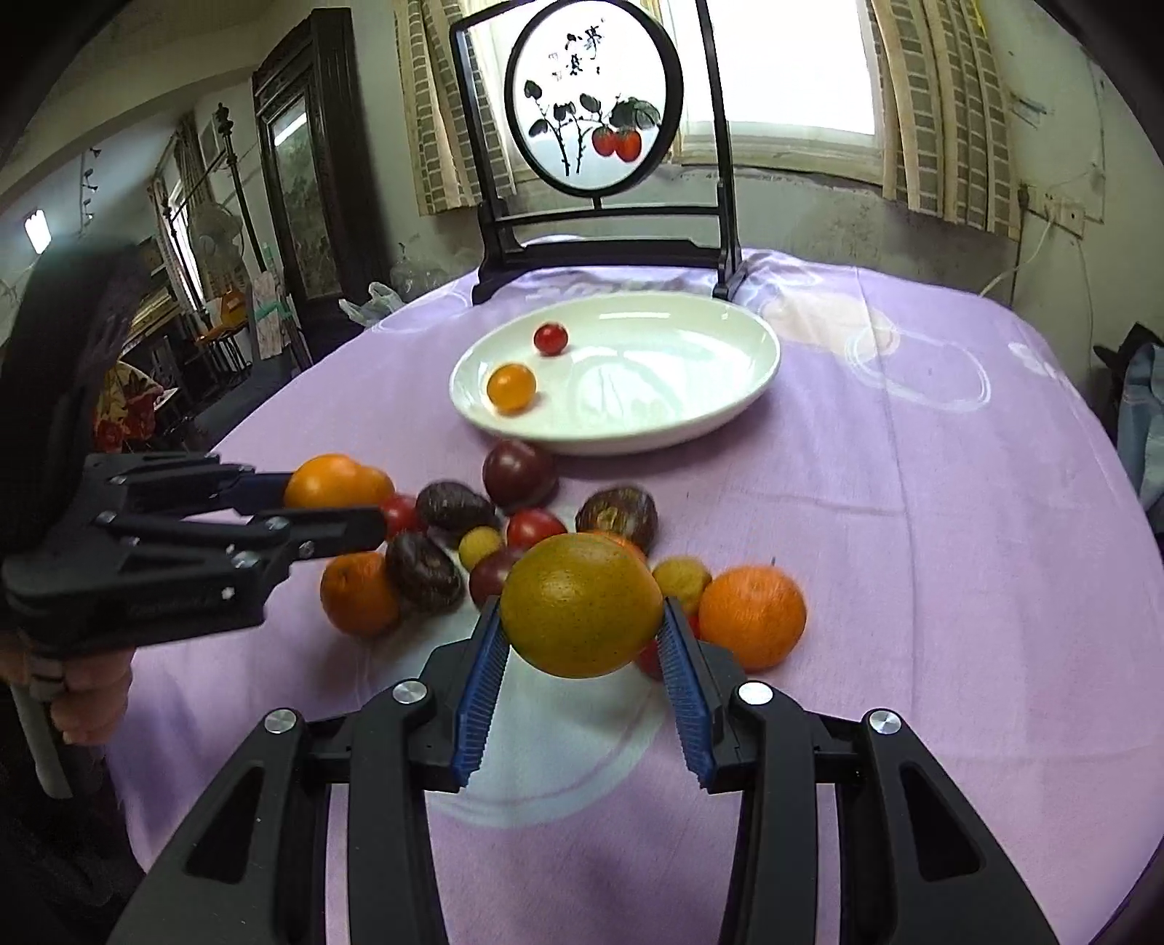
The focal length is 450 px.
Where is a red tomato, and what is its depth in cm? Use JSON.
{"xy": [531, 526], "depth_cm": 21.8}
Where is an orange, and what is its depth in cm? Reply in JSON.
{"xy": [754, 611], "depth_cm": 15.5}
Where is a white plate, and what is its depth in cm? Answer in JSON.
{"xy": [652, 368], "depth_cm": 35.0}
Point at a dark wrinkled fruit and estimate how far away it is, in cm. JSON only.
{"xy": [422, 572], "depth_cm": 20.2}
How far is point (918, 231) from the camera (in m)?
0.69
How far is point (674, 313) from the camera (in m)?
0.40
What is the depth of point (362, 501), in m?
0.17
